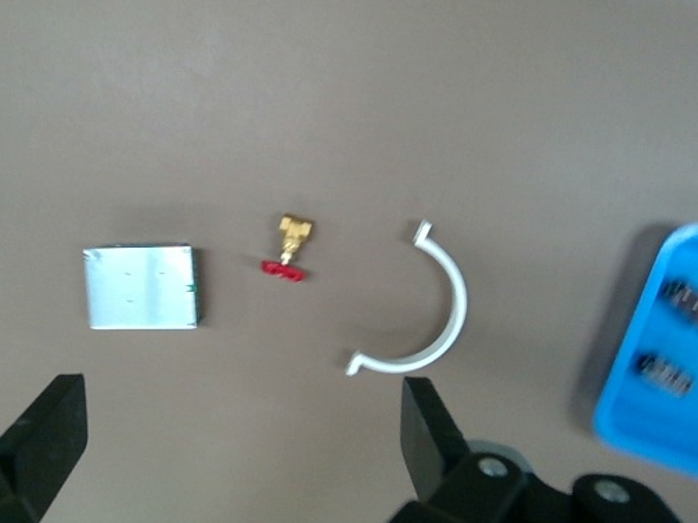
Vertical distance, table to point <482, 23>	0.0 cm
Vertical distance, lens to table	63.8 cm
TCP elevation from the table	48.2 cm
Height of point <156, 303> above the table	3.7 cm
